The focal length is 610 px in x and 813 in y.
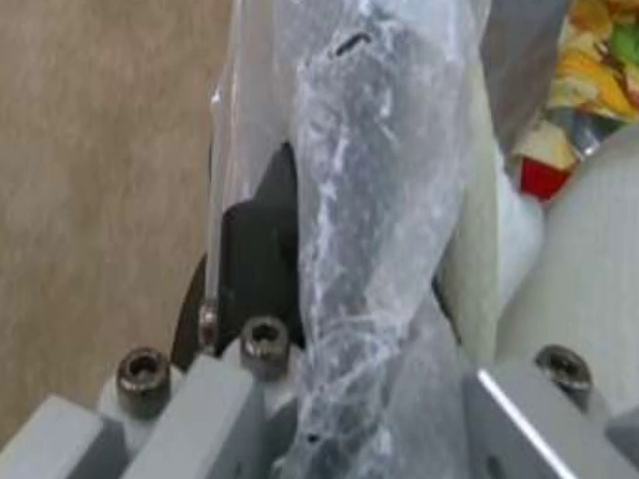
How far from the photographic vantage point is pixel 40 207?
46.2 cm

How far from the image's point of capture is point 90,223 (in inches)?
18.32

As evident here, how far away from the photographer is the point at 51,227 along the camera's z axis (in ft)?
1.499

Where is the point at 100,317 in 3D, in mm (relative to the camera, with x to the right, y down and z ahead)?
(-163, 44, 437)

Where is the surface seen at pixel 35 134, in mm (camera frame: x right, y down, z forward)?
(-241, -66, 487)

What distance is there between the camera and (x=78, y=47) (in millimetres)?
534

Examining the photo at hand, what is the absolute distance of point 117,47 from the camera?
1.784 ft

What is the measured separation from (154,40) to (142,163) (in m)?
0.111

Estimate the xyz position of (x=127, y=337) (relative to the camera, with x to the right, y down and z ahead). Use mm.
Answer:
(-142, 54, 436)

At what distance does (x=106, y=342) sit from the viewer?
431mm

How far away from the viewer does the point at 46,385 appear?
40.9 cm

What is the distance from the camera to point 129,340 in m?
0.436

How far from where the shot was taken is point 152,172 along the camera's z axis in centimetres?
49.7
